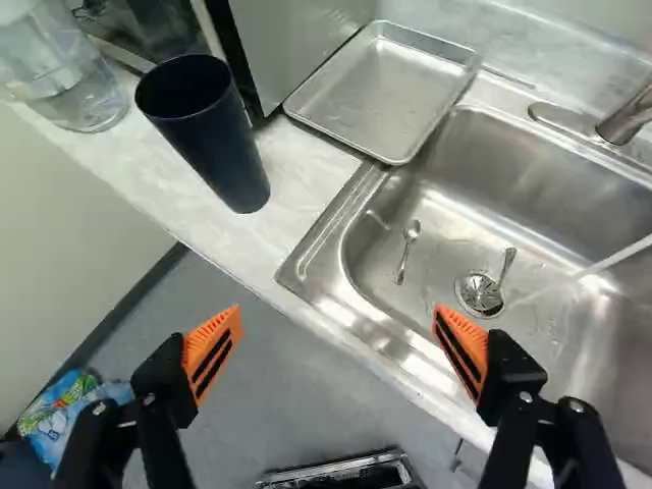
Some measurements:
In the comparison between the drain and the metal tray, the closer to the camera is the metal tray.
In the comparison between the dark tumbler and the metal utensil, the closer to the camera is the dark tumbler.
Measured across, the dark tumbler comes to 8.0 centimetres.
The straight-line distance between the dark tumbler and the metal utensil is 60.5 centimetres.
